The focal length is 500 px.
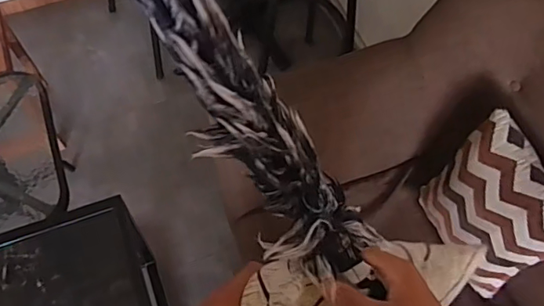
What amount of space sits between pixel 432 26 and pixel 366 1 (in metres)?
0.58

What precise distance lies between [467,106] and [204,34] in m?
0.86

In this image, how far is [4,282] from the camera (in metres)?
1.00

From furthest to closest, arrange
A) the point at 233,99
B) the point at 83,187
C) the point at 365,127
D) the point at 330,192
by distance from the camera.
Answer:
the point at 83,187
the point at 365,127
the point at 330,192
the point at 233,99

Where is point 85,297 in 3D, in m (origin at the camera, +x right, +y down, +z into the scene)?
(-0.361, 0.278, 0.960)

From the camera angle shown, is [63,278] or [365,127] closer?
[63,278]

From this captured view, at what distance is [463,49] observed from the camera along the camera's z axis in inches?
40.83

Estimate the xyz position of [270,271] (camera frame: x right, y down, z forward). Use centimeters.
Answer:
(-0.2, 11.2, 47.4)

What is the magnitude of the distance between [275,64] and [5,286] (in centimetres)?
121.2

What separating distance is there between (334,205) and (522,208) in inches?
24.98

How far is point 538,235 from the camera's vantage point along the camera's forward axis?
0.91m

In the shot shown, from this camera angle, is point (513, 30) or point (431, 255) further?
point (513, 30)

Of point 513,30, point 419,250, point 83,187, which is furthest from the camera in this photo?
point 83,187

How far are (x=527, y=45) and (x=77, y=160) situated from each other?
1.33 meters

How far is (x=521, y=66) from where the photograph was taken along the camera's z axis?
3.232 ft

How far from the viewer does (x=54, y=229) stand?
1.04 m

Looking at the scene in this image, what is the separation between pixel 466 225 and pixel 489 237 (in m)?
0.06

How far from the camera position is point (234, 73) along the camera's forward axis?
390mm

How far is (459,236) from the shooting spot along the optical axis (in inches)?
41.81

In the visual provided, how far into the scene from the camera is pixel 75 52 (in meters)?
1.92

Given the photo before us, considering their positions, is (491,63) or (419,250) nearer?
(419,250)

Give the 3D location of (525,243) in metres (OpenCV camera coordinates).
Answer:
(0.460, 0.165, 0.931)

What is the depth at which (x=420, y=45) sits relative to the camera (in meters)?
1.08
